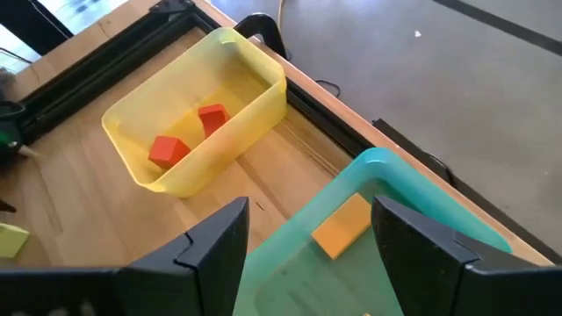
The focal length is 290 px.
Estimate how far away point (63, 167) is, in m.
0.388
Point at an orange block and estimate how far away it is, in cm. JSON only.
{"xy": [169, 149], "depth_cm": 32.3}
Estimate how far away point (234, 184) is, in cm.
32.7
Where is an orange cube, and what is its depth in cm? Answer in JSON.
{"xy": [213, 117], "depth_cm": 33.9}
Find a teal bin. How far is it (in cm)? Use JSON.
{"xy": [295, 283], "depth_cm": 26.7}
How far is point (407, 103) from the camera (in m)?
1.322
